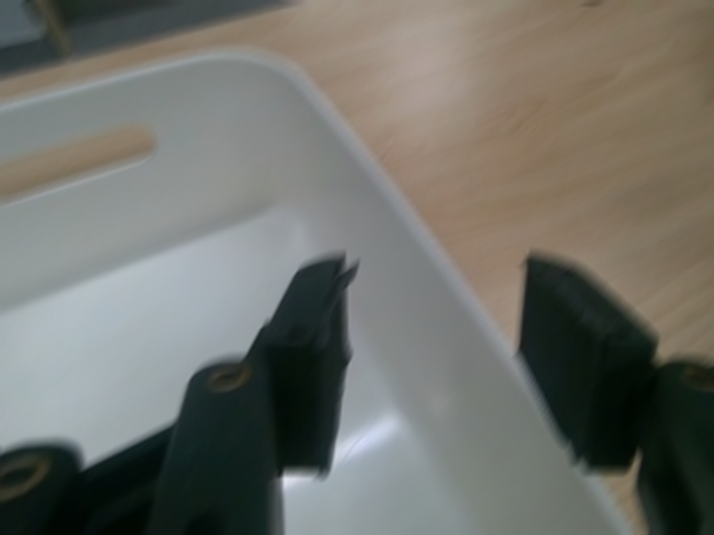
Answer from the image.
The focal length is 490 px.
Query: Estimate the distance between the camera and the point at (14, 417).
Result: Its depth is about 22.1 centimeters.
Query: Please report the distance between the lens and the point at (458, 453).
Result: Around 18.9 centimeters.
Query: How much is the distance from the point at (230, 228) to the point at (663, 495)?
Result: That's roughly 24.4 centimeters.
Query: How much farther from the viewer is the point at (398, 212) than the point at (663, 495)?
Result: Approximately 10.8 centimeters.
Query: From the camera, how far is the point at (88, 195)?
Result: The depth is 23.3 centimeters.
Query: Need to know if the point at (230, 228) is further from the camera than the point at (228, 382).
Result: yes
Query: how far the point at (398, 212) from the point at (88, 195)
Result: My estimate is 15.4 centimeters.
